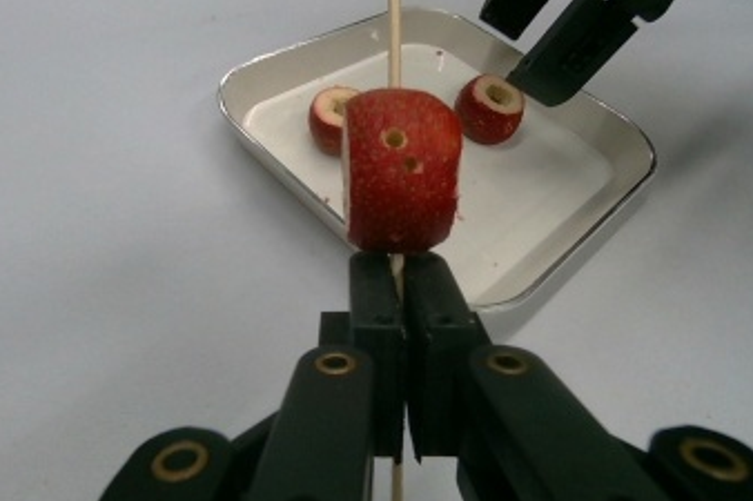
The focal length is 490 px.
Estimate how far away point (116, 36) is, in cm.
24.1
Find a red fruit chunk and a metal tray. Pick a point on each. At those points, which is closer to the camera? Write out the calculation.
Red fruit chunk: at (404, 141), depth ≈ 8.5 cm
Metal tray: at (549, 185), depth ≈ 21.2 cm
Compare the depths: 8.5 < 21.2
Closer: red fruit chunk
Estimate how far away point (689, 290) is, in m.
0.190
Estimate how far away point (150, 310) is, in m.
0.156
